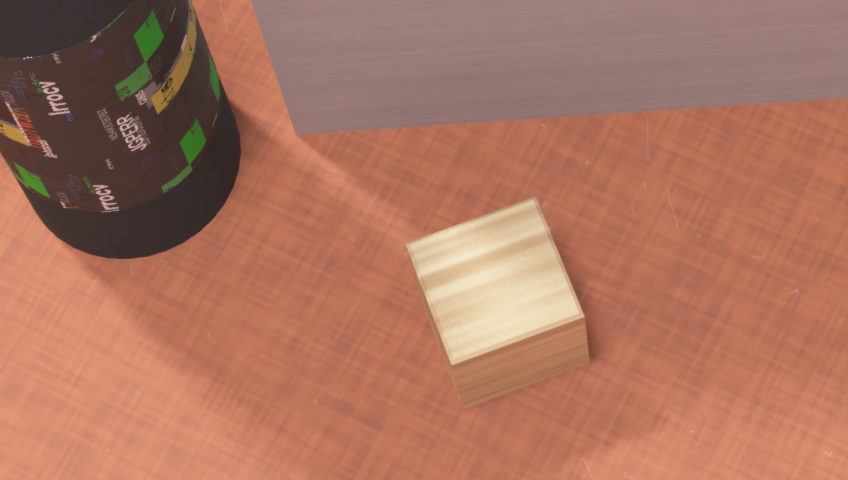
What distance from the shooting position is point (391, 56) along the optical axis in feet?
2.77

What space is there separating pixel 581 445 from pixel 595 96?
0.391ft

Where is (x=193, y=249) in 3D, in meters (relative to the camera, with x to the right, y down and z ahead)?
(-0.078, 0.003, 0.884)

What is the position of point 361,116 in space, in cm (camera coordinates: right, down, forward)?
(-2.1, -4.2, 88.6)

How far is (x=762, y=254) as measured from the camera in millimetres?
864

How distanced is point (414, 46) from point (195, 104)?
73 millimetres

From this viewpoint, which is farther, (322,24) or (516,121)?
(516,121)

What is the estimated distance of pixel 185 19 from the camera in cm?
80.0

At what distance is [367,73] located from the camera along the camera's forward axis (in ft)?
2.81

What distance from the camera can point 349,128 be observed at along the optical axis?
2.934ft

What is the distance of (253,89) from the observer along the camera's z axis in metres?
0.91

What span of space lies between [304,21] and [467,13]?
0.169 ft

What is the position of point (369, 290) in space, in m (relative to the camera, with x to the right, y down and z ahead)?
(-0.018, 0.017, 0.872)

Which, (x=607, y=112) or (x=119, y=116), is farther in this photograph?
(x=607, y=112)

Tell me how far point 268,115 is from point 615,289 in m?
0.14

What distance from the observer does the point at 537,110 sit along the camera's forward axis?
885 millimetres

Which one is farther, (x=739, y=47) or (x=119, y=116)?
(x=739, y=47)

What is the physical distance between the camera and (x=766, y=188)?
87.3 cm

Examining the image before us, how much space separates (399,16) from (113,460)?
6.88 inches

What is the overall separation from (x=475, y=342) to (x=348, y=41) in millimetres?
106

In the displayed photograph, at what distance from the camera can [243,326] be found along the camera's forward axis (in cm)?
87.2
